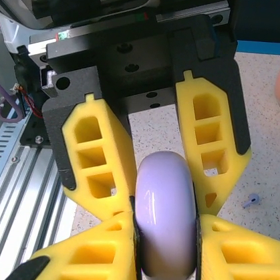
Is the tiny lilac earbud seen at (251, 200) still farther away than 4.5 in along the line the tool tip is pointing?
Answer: yes
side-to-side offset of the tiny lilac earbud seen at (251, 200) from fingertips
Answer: right: 5.3 in
